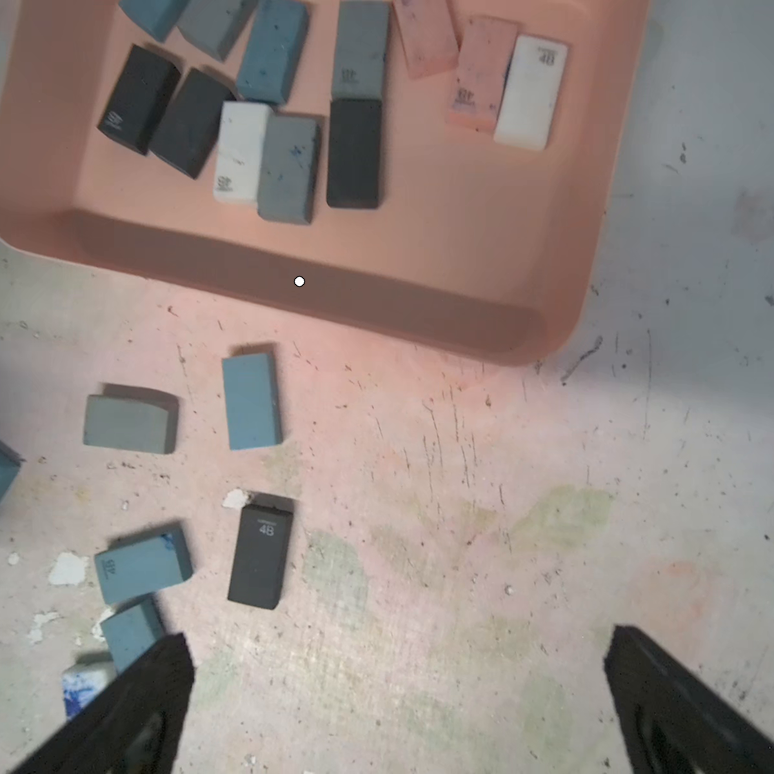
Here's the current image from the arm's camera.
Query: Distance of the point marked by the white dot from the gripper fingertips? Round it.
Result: The point marked by the white dot sits 0.18m from the gripper's fingertips.
